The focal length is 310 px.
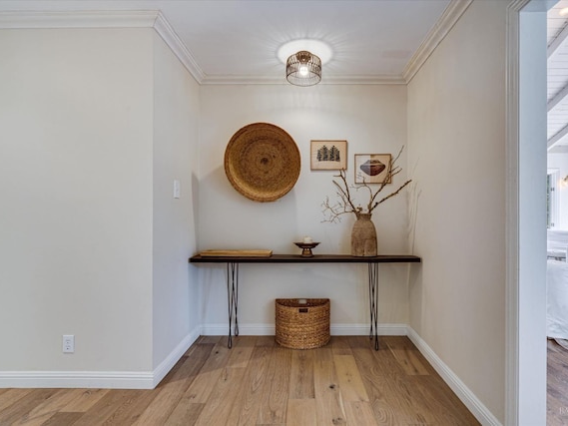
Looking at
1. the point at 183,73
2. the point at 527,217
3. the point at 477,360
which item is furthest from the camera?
the point at 183,73

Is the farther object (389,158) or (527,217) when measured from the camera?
(389,158)

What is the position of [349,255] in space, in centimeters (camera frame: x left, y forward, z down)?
(-58, 279, 38)

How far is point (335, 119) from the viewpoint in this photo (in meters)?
2.97

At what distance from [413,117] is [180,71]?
2.03 meters

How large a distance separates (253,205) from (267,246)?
42 centimetres

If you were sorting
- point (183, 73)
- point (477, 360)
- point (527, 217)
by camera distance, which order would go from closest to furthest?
point (527, 217), point (477, 360), point (183, 73)

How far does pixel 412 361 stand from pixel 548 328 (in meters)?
1.45

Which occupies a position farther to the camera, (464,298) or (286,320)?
(286,320)

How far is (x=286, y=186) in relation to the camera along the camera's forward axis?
283 centimetres

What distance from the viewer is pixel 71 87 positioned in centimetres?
199

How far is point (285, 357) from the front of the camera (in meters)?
2.48

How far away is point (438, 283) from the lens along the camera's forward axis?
2.28 m

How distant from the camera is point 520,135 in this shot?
4.67 ft

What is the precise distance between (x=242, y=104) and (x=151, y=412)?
251cm

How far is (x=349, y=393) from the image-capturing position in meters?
1.97

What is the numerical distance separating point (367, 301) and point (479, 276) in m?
1.36

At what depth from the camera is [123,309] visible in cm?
198

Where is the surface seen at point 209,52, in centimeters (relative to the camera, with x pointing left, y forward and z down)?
(61, 251, -131)

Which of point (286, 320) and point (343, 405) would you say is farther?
point (286, 320)

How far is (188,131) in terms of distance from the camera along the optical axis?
2660mm

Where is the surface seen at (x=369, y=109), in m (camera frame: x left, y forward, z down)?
(-0.81, 2.97, -0.98)

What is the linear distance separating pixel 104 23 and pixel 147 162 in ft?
3.09
